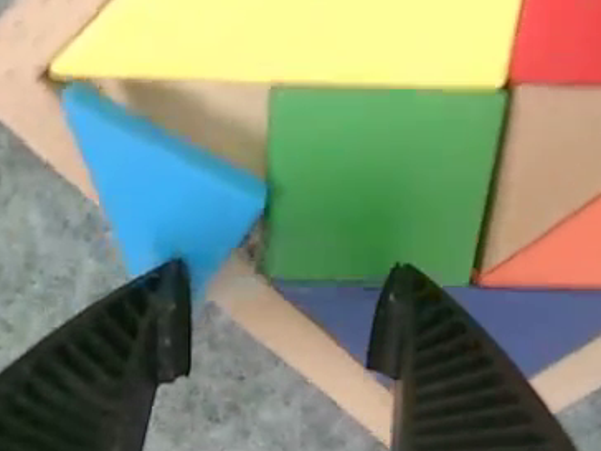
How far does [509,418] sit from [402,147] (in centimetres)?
4.6

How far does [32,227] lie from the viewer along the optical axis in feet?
0.456

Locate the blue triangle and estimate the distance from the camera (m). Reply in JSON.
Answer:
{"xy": [157, 194], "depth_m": 0.117}

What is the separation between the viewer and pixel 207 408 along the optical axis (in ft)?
0.549

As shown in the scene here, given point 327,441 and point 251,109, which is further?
point 327,441

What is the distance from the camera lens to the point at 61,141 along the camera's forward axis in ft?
0.402

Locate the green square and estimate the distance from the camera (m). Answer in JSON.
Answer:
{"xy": [383, 177], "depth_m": 0.127}

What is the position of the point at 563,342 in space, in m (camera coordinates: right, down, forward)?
(0.048, 0.021, 0.148)

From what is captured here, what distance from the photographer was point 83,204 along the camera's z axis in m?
0.136

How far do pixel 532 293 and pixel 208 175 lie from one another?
6.4cm

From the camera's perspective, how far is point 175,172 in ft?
0.374

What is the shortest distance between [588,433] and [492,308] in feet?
0.184

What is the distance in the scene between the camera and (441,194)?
0.129 meters

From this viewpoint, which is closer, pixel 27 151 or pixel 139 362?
pixel 139 362

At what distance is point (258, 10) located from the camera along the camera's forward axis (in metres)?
0.112

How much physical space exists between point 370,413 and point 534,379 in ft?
0.107

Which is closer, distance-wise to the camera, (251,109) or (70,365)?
(70,365)

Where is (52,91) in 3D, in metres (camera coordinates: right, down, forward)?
(-0.040, -0.022, 0.118)

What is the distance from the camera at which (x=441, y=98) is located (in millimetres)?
120

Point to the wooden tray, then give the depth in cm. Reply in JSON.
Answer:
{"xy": [35, 53], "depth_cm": 11.4}
